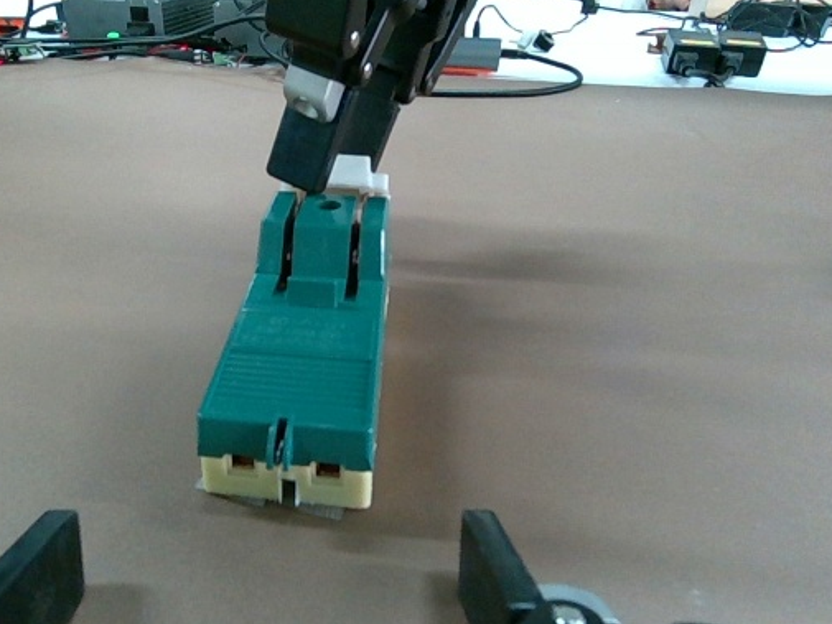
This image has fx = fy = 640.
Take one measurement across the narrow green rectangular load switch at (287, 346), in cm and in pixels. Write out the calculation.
Real size ≈ 4.3 cm
Endpoints: (228, 342), (381, 353)
Size in the image = √((381 - 228)² + (353 - 342)²) = 153 px
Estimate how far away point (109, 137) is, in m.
0.439
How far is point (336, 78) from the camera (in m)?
0.197
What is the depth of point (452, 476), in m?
0.176
